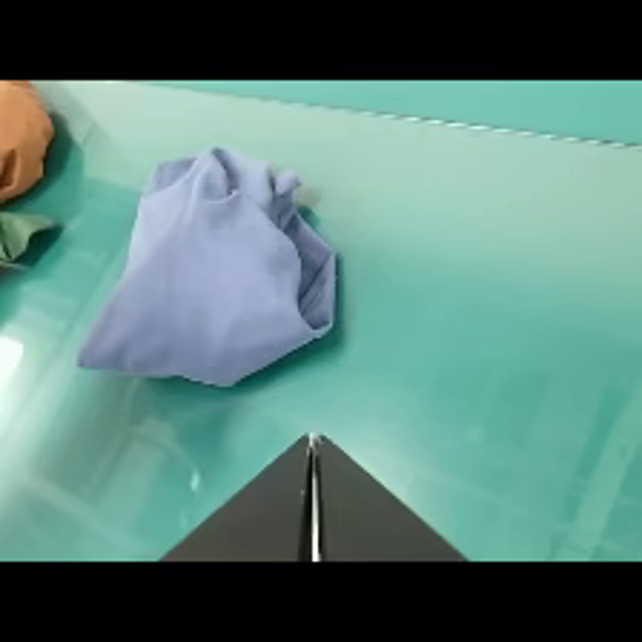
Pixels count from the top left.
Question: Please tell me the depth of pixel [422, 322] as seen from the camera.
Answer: Pixel [422, 322] appears at a camera distance of 0.500 meters.

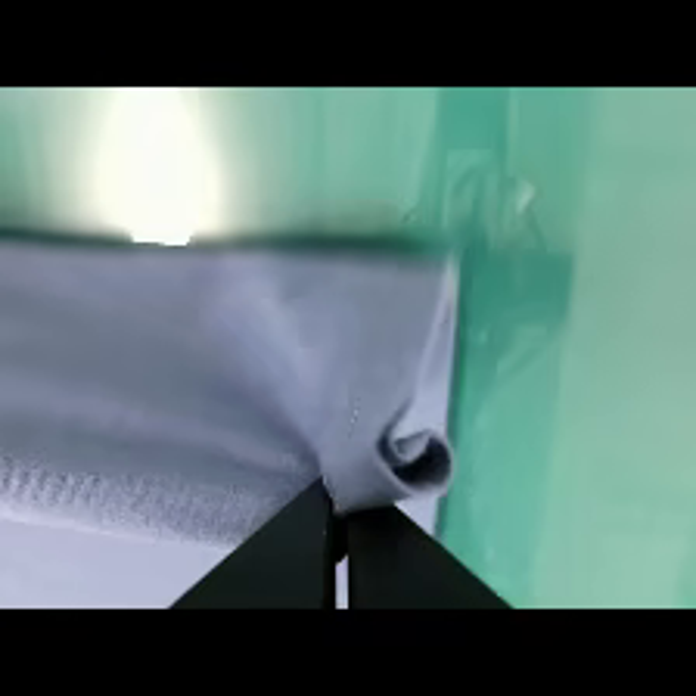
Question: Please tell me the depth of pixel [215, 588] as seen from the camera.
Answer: Pixel [215, 588] appears at a camera distance of 0.109 meters.

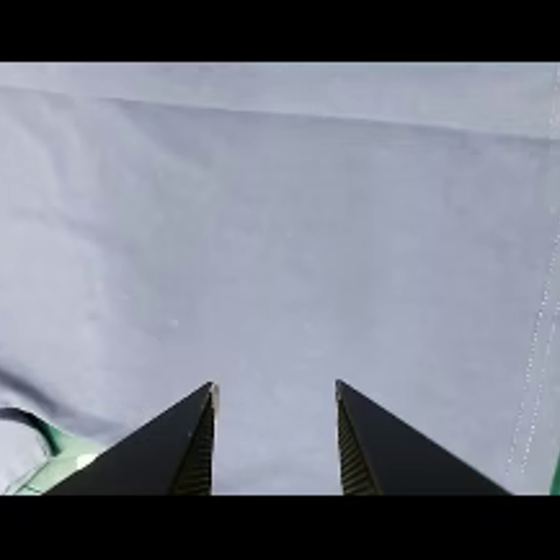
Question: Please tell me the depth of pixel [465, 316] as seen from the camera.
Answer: Pixel [465, 316] appears at a camera distance of 0.288 meters.

